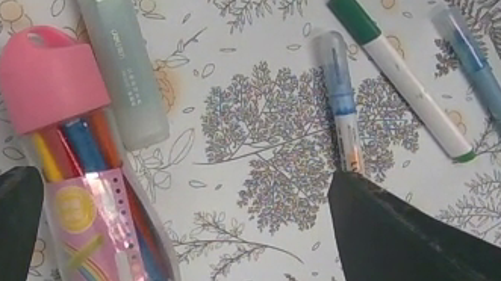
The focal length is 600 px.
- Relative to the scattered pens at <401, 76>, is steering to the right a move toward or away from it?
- Toward
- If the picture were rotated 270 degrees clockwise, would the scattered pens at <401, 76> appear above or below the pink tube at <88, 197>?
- Above
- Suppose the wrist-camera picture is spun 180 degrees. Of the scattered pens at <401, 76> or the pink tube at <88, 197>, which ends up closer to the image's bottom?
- The scattered pens
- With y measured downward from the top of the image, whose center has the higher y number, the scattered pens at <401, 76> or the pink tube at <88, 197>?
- The pink tube
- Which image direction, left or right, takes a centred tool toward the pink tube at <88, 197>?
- Left
